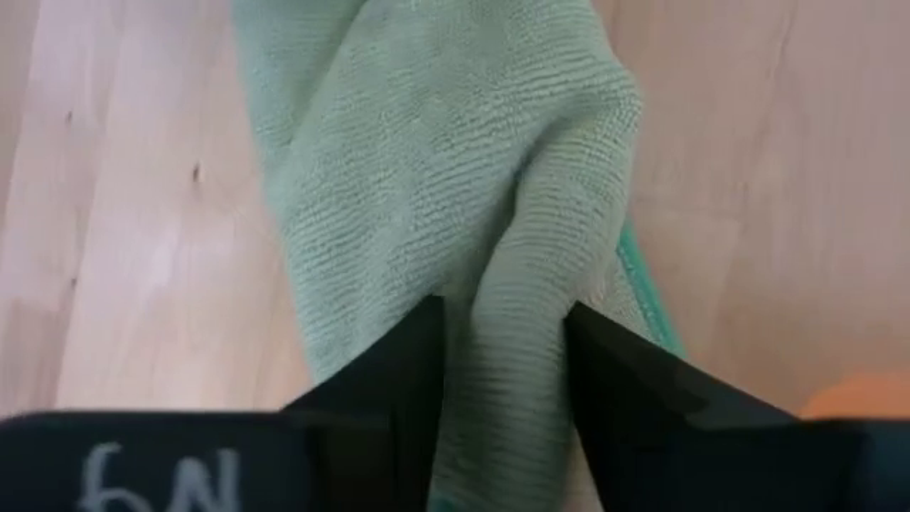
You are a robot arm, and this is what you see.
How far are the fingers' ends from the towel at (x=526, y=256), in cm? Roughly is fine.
2 centimeters
